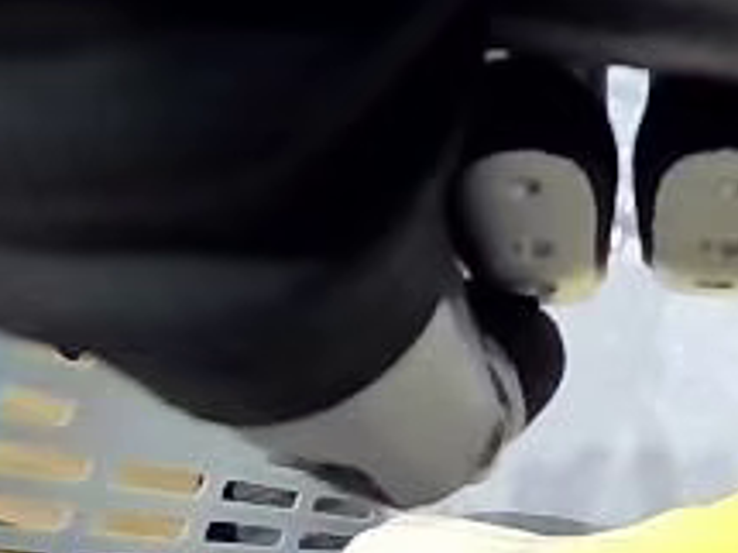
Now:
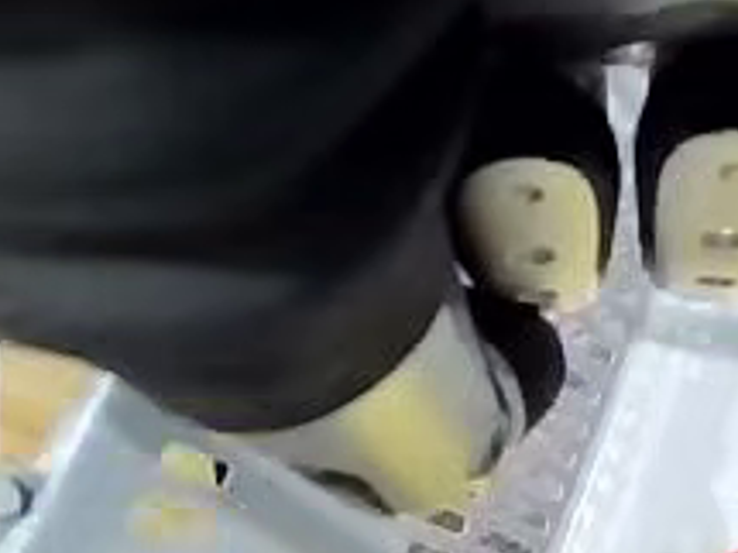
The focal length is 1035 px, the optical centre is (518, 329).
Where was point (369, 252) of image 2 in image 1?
on the gripper
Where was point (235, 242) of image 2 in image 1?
on the gripper
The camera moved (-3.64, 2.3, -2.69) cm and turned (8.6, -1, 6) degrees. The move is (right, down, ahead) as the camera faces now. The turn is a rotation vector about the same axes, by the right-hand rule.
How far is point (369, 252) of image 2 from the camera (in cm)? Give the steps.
Match in image 1: it moves with the camera, so can't triangulate
Depth ≈ 6.9 cm
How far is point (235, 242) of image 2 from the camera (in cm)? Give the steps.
Match in image 1: it moves with the camera, so can't triangulate
Depth ≈ 6.3 cm
